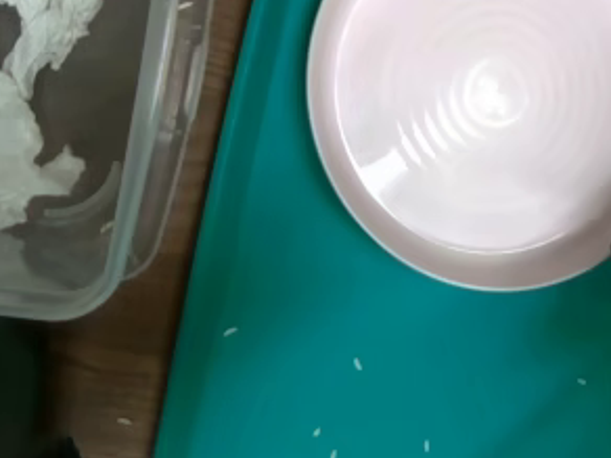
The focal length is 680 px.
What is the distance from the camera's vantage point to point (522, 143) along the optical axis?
32.1cm

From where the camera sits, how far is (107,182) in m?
0.303

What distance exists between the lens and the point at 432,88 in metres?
0.314

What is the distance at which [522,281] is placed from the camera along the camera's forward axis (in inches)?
12.42

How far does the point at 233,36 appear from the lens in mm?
307

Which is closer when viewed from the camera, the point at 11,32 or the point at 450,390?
the point at 11,32

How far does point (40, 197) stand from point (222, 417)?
0.420ft

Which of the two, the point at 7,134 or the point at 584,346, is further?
the point at 584,346

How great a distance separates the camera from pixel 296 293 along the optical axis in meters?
0.322

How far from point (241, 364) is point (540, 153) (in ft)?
0.576

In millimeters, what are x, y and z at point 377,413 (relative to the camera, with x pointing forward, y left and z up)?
(331, -36, -90)

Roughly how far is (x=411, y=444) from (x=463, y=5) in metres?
0.214

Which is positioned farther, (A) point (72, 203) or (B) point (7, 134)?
(A) point (72, 203)

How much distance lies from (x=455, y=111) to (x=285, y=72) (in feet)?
0.266

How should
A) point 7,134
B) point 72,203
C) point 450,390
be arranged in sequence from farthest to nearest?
point 450,390
point 72,203
point 7,134

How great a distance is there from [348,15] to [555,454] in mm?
243

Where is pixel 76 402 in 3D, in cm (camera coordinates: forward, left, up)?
(32.2, 10.4, -8.0)

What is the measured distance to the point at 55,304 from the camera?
0.215 m

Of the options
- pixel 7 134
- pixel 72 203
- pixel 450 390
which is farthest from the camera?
pixel 450 390

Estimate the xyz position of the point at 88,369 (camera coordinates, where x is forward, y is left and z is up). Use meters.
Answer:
(0.320, 0.098, -0.064)

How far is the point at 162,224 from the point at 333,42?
0.111 meters

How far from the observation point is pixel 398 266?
0.324 meters

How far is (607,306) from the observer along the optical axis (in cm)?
33.7
